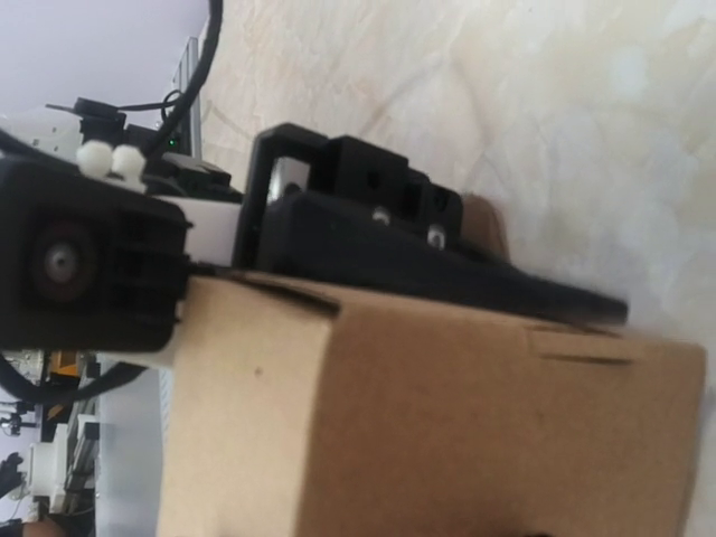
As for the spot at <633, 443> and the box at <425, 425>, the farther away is the spot at <633, 443>.
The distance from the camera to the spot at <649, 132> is 15 cm.
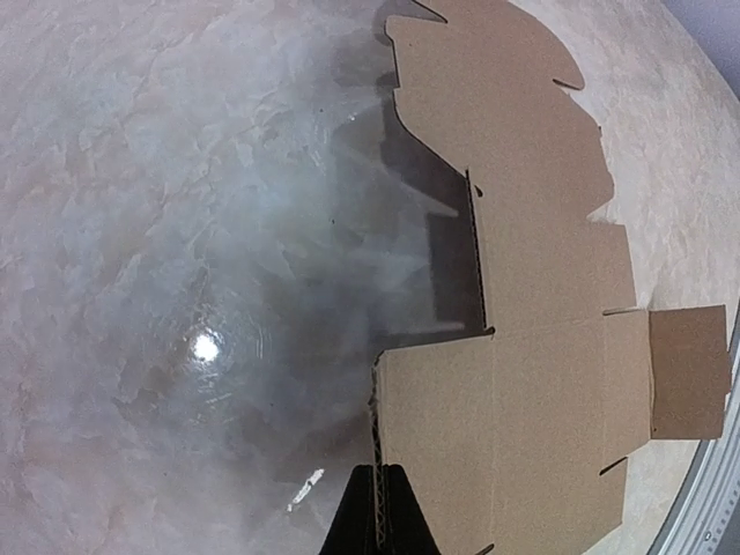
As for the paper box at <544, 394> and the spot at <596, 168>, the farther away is the spot at <596, 168>.
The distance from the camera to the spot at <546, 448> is 18 cm.
